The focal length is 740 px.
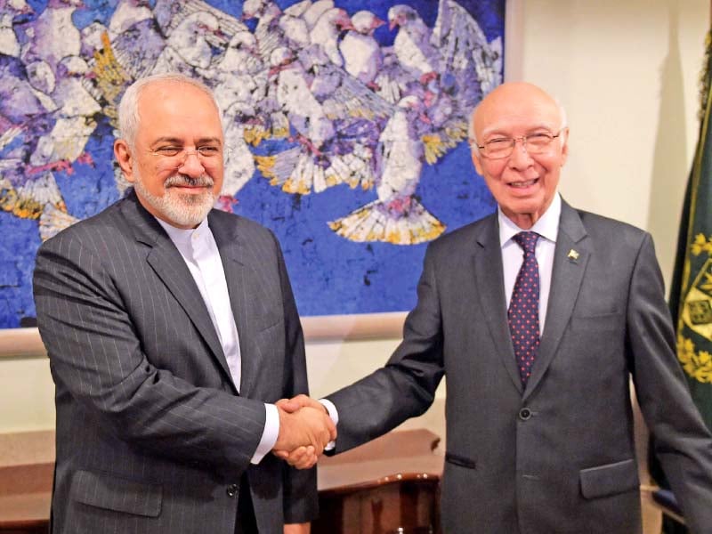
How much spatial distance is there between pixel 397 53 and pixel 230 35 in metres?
0.59

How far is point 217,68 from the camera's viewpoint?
2436mm

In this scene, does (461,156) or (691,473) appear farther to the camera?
(461,156)

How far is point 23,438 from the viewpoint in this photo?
2357 millimetres

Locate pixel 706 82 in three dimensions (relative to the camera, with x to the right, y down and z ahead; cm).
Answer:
(130, -68, 275)

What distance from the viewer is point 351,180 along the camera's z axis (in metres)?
2.63

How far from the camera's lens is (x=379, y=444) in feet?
8.54

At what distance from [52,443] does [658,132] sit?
250 centimetres

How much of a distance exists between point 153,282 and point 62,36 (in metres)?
1.03

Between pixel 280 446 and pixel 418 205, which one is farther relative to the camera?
pixel 418 205

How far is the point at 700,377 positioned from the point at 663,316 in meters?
1.04

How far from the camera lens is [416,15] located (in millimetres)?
2643

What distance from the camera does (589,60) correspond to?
2.84 m

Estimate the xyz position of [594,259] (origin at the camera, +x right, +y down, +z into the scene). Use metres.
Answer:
(0.59, -0.02, 1.83)

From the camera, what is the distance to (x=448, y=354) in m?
1.93

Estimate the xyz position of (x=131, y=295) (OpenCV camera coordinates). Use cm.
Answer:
(-50, 6, 166)

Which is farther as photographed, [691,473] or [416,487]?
[416,487]

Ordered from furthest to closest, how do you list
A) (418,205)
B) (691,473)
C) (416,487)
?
1. (418,205)
2. (416,487)
3. (691,473)

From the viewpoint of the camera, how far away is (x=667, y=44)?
2928 mm

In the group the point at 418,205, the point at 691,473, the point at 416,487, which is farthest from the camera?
the point at 418,205

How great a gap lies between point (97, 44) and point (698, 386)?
2337mm

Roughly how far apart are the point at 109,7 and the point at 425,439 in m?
1.77

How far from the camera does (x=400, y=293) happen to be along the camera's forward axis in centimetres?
274
